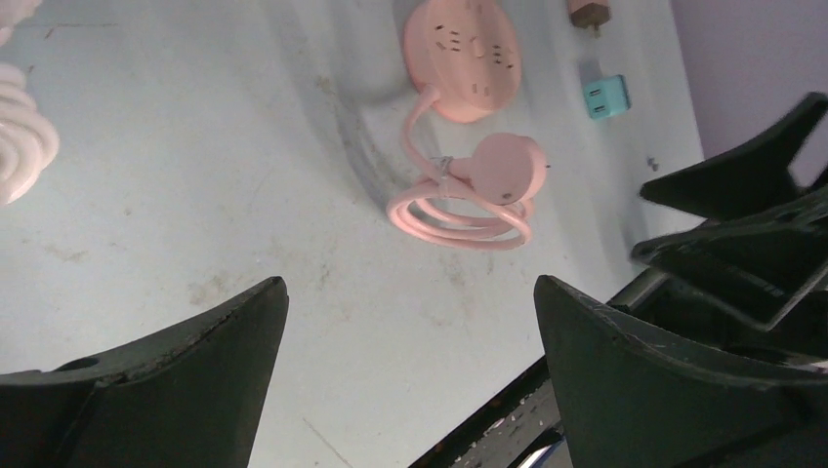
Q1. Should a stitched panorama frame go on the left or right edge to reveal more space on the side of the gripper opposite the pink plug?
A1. left

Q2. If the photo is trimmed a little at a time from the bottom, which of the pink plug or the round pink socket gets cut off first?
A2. the pink plug

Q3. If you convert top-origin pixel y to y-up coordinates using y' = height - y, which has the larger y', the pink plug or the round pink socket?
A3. the round pink socket

